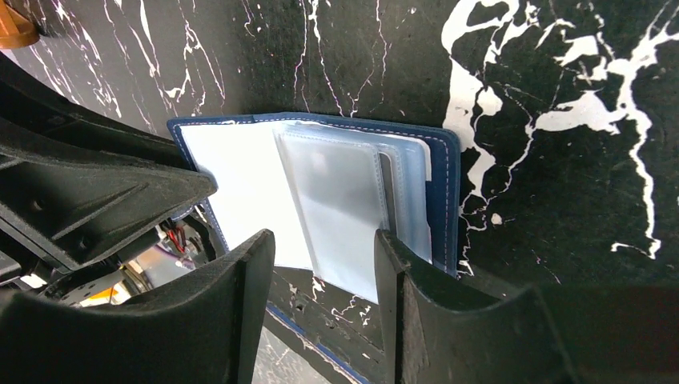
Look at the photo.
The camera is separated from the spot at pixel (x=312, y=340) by 30.8 centimeters.
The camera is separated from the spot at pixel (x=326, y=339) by 28.9 centimeters.
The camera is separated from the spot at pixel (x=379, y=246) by 12.8 centimeters.
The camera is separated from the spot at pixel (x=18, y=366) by 3.4 centimeters.
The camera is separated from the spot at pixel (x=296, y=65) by 14.6 centimeters.
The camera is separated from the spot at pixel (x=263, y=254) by 12.5 centimeters.
